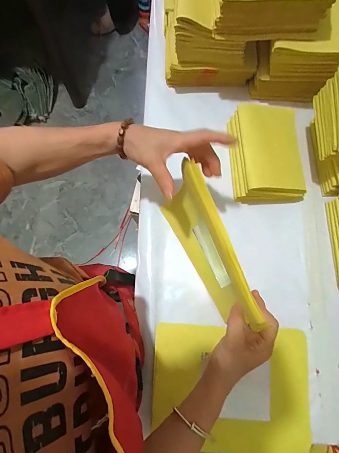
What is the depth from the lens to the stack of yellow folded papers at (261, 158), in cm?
48.8
